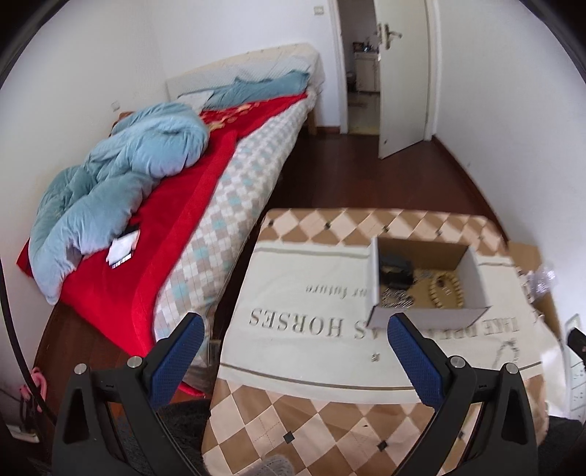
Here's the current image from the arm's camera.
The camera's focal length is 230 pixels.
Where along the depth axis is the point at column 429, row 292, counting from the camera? 12.8 in
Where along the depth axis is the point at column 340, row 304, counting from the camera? 13.4 in
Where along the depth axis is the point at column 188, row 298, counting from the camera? 14.6 in
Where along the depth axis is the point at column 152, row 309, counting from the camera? 12.8 in
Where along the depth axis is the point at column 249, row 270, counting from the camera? 16.1 in
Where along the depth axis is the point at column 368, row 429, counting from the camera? 8.1 in
